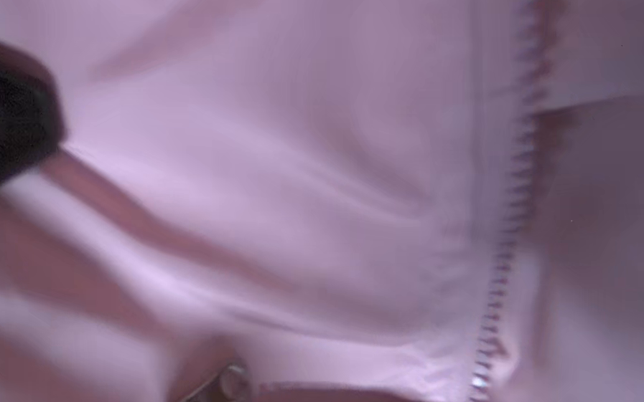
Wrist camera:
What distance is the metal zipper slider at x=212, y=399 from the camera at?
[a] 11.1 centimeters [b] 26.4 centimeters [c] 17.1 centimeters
a
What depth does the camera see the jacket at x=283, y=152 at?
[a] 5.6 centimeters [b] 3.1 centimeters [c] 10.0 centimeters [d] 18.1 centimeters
c
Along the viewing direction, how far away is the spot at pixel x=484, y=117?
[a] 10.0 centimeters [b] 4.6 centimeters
a
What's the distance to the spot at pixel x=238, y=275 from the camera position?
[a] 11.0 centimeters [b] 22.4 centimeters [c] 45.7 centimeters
a
